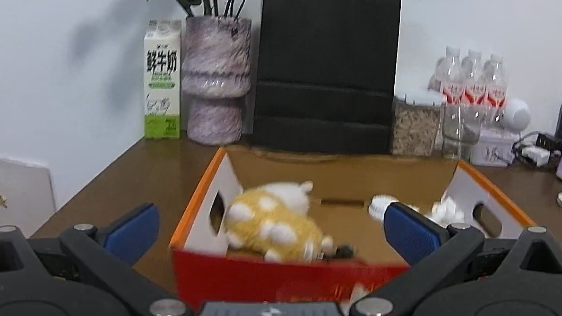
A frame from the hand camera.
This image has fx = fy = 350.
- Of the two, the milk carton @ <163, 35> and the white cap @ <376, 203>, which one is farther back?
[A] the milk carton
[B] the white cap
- A
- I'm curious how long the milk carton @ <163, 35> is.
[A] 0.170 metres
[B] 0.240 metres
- B
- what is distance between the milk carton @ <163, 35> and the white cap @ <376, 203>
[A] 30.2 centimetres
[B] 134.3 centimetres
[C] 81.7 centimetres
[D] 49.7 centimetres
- D
